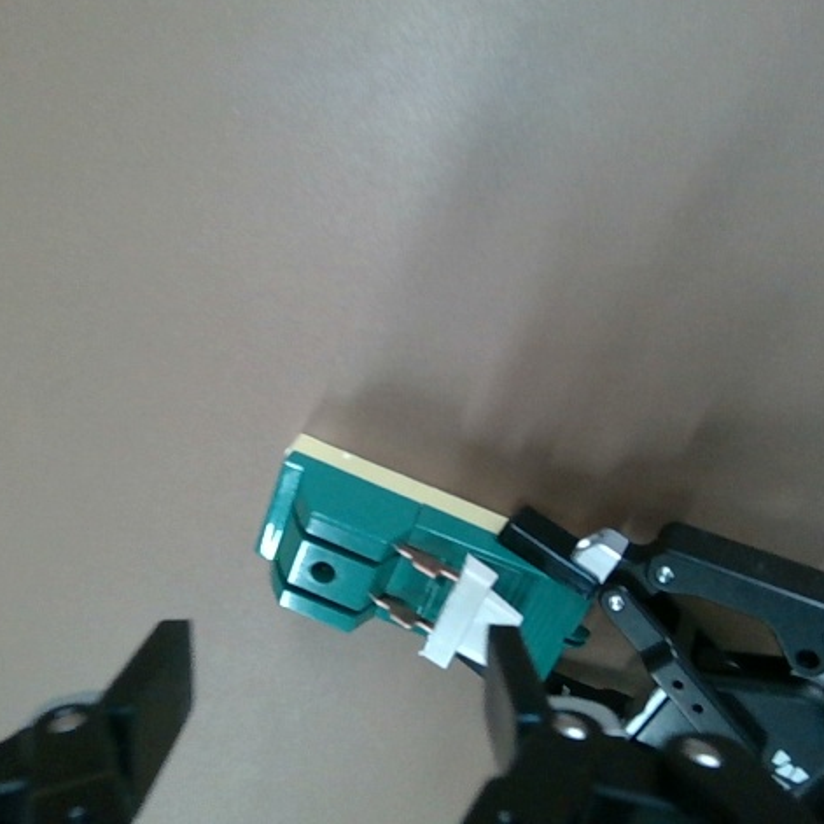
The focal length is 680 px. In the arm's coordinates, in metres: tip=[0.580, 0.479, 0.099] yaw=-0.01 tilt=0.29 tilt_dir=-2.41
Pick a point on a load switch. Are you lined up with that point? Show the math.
Load switch: pixel (375, 553)
Going straight down, the gripper lands at: (401, 515)
Offset right in the picture ≈ -0.006 m
Offset up in the picture ≈ -0.008 m
Picture right, in the arm's axes = (cos(yaw), sin(yaw)) = (cos(-0.01), sin(-0.01)) = (1.000, -0.010)
Picture up, in the arm's axes = (-sin(yaw), cos(yaw)) = (0.010, 1.000)
Move = offset right * picture right + offset up * picture up = -0.006 * (1.000, -0.010) + (-0.008) * (0.010, 1.000) = (-0.006, -0.008) m
Goal = tip + move = (0.580, 0.479) + (-0.006, -0.008) = (0.574, 0.471) m
Length of the move = sqrt((-0.006)^2 + (-0.008)^2) = 0.010 m
Lined up (within 0.02 m)? 0.010 < 0.02, so yes
